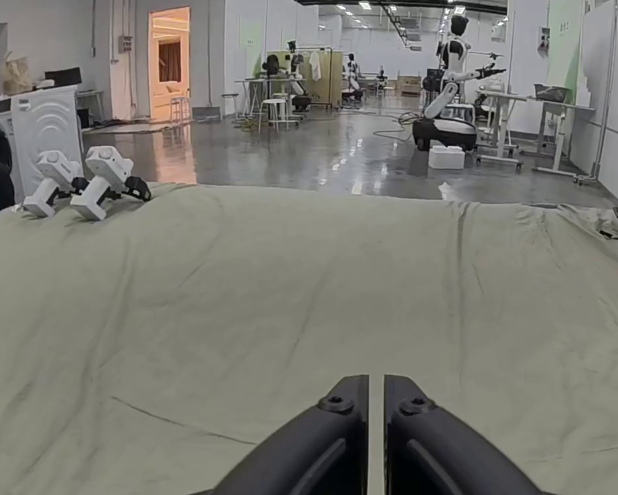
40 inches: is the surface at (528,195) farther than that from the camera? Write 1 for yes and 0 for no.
1
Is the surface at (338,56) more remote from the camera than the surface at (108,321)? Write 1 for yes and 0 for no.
1
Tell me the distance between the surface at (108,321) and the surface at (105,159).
about 22.2 inches
